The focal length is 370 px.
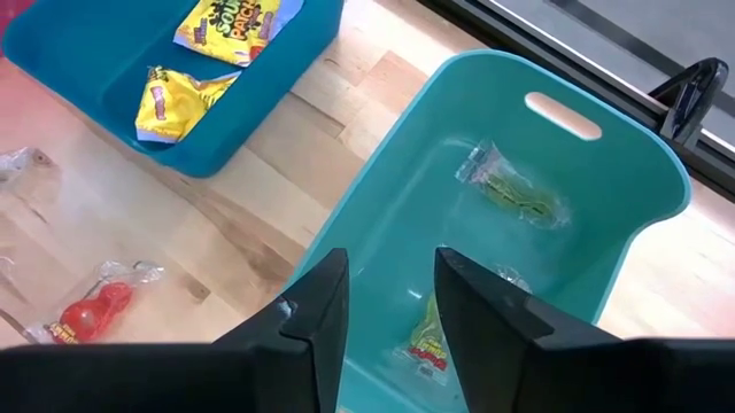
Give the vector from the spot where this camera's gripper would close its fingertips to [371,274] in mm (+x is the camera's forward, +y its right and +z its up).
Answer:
(133, -7, -27)

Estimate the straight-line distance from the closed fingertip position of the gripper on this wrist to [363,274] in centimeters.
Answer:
13.6

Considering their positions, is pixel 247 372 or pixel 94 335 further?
pixel 94 335

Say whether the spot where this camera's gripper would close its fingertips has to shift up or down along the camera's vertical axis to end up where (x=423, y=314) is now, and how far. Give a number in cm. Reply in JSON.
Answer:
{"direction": "down", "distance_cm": 5.1}

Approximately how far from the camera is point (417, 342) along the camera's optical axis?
0.760 feet

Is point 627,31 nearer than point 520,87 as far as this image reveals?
No

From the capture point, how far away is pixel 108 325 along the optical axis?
22.9cm

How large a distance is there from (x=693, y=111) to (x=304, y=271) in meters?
0.28

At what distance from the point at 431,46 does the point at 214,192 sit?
198 mm

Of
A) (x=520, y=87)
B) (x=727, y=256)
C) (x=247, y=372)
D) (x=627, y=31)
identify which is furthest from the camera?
(x=627, y=31)

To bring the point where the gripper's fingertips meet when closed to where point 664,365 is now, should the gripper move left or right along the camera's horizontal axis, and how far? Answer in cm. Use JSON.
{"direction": "right", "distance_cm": 1.9}

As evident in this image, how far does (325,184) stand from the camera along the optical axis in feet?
0.85

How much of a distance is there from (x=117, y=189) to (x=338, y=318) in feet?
0.79

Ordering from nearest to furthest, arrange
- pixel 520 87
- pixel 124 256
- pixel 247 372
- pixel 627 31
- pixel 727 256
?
1. pixel 247 372
2. pixel 520 87
3. pixel 124 256
4. pixel 727 256
5. pixel 627 31

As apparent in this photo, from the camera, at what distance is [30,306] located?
230 mm

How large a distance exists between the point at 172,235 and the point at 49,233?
80mm

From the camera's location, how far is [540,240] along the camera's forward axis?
24.9 centimetres

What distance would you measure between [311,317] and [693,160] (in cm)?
31.5

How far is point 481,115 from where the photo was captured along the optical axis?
0.798ft

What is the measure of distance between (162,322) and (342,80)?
0.21 meters

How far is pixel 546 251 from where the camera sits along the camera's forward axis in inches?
9.75

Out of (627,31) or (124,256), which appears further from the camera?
(627,31)

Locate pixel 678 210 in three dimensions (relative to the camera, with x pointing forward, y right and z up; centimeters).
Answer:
(18.9, 15.9, -0.3)

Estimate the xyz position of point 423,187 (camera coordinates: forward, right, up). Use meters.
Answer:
(0.258, 0.039, 0.012)

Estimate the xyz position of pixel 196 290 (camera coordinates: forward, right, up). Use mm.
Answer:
(238, -108, -55)

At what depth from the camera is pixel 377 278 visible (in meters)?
0.24

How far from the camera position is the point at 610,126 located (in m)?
0.20
